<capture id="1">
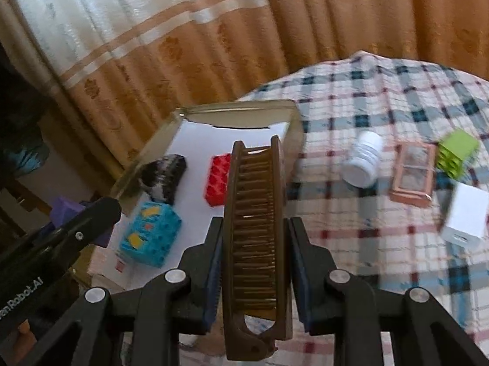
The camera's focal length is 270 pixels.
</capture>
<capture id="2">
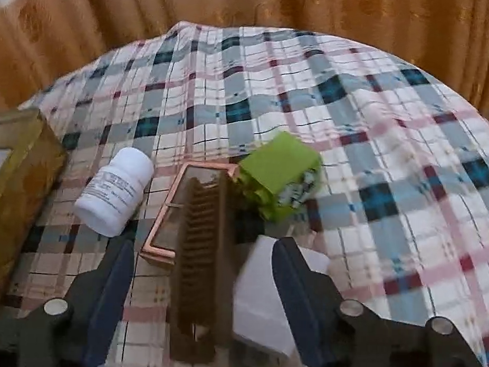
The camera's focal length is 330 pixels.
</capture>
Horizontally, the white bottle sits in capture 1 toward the right.
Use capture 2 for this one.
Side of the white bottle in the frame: left.
